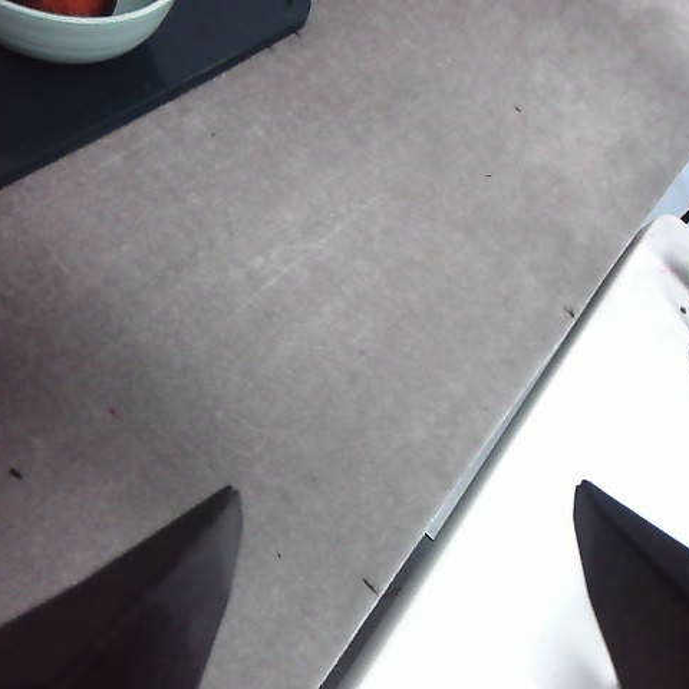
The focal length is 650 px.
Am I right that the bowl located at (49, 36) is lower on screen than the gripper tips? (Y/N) N
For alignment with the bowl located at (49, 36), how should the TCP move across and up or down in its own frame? left by 162 millimetres, up by 98 millimetres
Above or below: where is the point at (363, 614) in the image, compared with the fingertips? below
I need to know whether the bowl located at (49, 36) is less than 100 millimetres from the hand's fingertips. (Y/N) N
